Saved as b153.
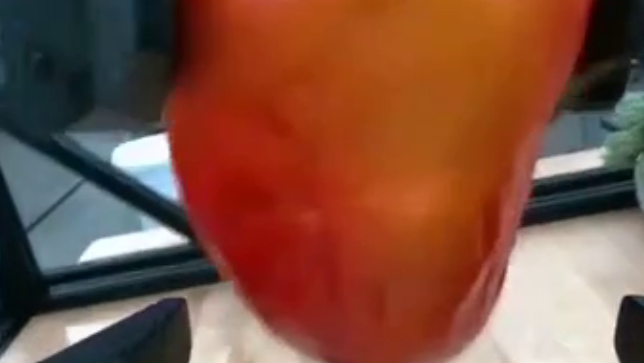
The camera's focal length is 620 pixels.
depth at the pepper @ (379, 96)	7.9 centimeters
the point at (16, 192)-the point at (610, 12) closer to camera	The point at (610, 12)
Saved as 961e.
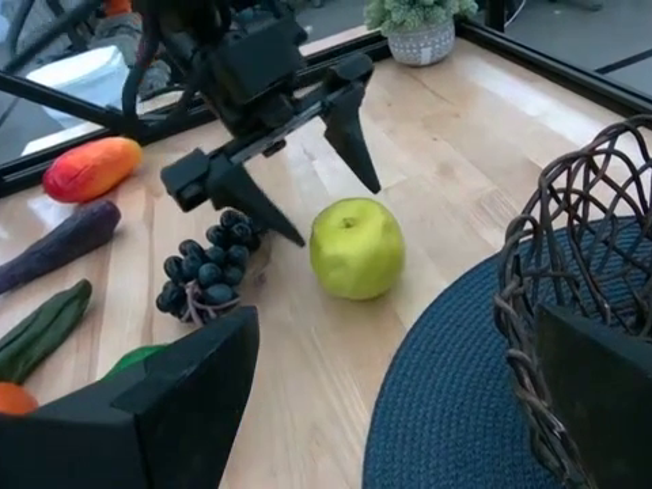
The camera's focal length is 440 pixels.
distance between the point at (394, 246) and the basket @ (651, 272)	16.3 centimeters
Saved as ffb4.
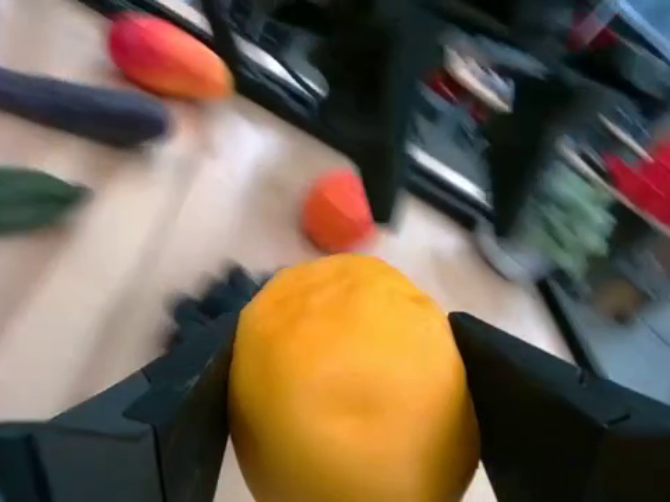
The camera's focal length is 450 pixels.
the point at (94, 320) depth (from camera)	23.3 centimeters
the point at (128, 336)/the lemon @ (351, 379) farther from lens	The point at (128, 336)
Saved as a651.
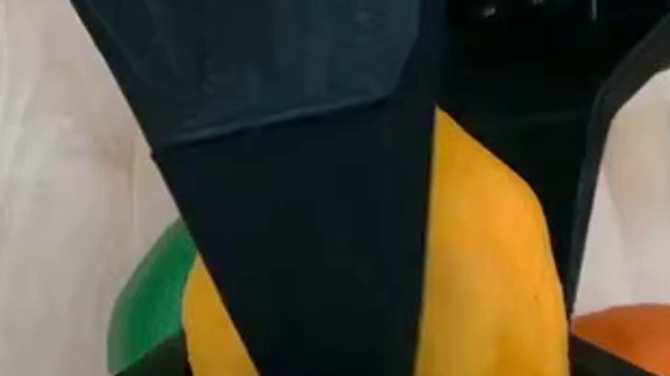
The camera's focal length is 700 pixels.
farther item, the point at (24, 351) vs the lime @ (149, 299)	The point at (24, 351)
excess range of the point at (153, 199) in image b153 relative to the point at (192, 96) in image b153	49.9 centimeters
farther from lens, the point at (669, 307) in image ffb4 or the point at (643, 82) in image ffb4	The point at (669, 307) in image ffb4
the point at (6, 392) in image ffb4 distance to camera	18.6 centimeters
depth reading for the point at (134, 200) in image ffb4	31.1 centimeters
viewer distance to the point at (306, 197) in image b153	8.6 centimeters
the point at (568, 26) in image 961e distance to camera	240.3 centimeters
